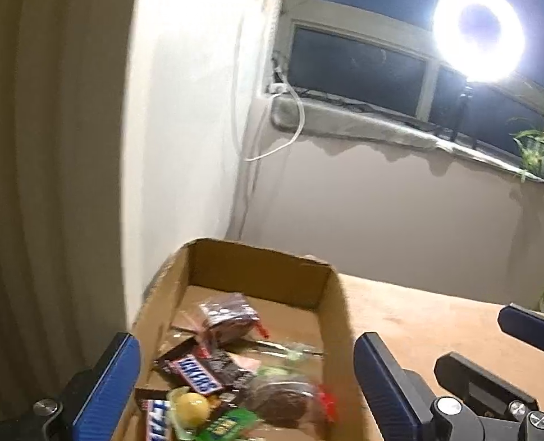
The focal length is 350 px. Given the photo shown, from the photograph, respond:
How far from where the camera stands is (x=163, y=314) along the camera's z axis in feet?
0.968

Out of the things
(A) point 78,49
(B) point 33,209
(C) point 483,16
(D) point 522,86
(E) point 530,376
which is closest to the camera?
(A) point 78,49

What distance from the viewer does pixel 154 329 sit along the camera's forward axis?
0.267 m

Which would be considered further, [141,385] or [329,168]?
[329,168]

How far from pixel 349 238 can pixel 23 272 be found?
0.792 metres

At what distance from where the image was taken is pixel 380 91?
1485 mm

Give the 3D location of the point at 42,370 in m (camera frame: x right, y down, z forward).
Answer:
(-0.225, 0.146, 0.262)

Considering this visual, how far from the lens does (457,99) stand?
143.2 centimetres

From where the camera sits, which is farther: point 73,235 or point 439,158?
point 439,158

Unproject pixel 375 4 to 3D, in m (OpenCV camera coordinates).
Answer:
(0.484, -0.985, 1.298)

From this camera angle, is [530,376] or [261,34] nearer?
[530,376]

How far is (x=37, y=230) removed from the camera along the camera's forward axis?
0.196 meters

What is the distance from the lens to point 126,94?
0.157 m

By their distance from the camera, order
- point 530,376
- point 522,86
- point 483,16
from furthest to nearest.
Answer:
point 522,86, point 483,16, point 530,376

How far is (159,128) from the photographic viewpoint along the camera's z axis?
0.772ft

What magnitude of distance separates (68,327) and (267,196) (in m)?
0.676

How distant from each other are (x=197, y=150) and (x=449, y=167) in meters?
0.699

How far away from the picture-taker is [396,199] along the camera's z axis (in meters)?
0.852

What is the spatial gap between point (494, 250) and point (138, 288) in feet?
3.330

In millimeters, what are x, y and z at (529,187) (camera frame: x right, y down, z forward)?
(761, -113, 810)

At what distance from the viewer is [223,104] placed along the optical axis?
468 millimetres

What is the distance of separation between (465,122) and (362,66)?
578mm

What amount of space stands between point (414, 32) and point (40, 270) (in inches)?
65.38
